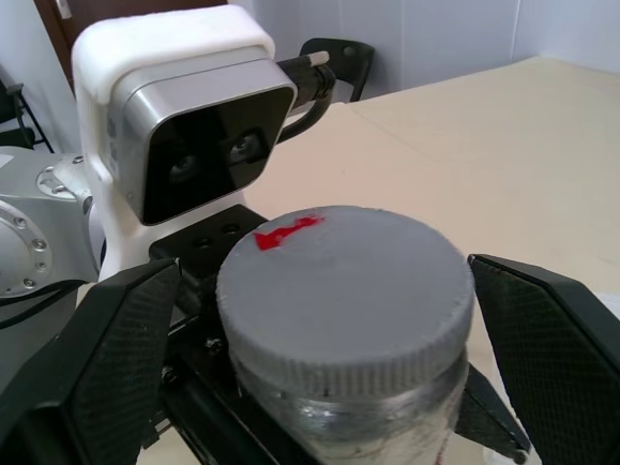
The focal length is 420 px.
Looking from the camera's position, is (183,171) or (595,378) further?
(183,171)

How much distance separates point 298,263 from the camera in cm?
8.2

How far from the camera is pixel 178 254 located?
0.122m

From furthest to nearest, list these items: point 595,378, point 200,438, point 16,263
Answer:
point 16,263 > point 200,438 > point 595,378

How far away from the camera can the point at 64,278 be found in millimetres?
193

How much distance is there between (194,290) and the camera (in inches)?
4.52

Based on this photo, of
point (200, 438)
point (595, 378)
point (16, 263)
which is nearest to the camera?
point (595, 378)

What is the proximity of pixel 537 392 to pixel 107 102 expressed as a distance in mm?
102

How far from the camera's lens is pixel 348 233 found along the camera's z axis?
0.089m

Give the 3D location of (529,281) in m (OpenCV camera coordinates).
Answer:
(0.040, 0.009, 0.079)

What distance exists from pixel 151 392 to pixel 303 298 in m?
0.034

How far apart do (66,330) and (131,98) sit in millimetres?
48

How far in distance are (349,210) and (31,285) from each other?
17.0 centimetres

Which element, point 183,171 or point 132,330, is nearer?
point 132,330

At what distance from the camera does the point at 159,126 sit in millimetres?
85

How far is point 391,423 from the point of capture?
0.237 feet

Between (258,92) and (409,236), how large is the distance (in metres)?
0.046

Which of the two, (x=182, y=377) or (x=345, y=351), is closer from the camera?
(x=345, y=351)

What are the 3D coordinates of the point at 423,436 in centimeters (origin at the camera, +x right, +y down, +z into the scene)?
(2.1, 3.8, 7.8)

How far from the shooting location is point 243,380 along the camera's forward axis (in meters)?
0.080

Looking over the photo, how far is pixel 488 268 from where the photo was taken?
0.092 meters

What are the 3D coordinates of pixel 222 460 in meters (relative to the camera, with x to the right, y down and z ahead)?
(-0.020, 0.053, 0.096)

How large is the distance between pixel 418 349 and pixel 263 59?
7.5 centimetres
